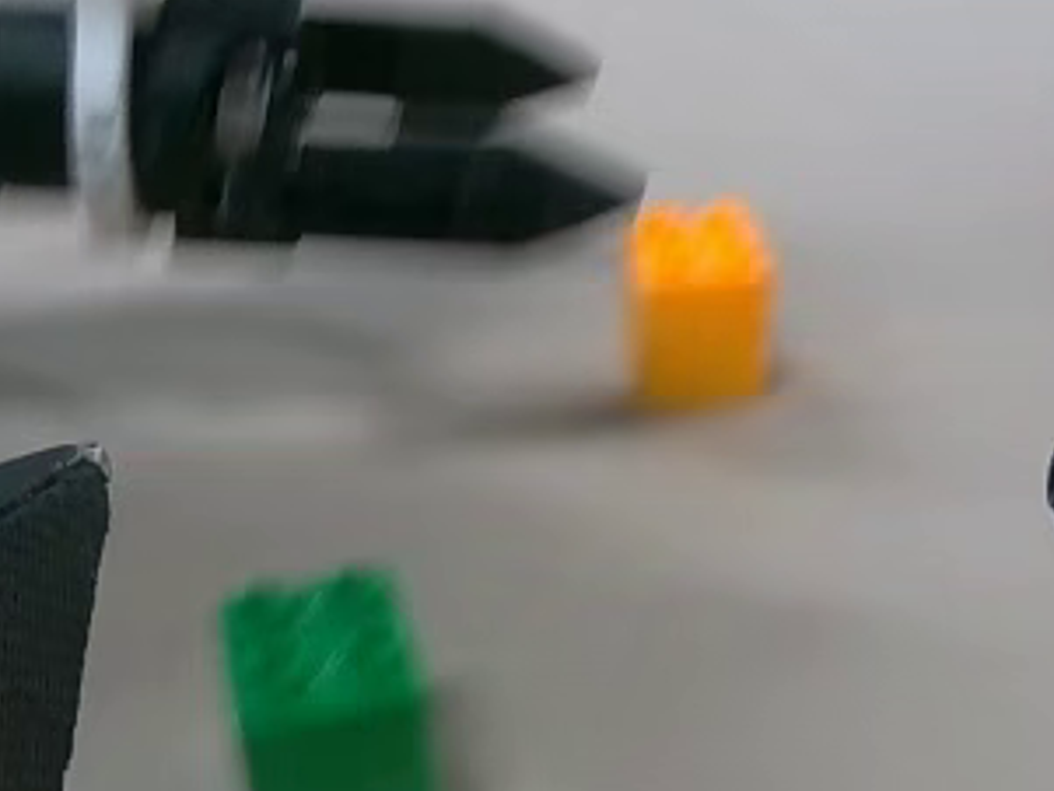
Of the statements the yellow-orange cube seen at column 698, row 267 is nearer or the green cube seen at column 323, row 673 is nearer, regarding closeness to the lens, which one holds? the green cube is nearer
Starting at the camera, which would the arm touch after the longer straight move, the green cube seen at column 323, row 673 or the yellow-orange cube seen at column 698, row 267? the yellow-orange cube
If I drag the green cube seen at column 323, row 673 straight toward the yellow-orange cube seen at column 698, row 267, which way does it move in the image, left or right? right
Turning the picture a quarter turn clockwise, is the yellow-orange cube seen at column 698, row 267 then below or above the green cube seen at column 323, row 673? below
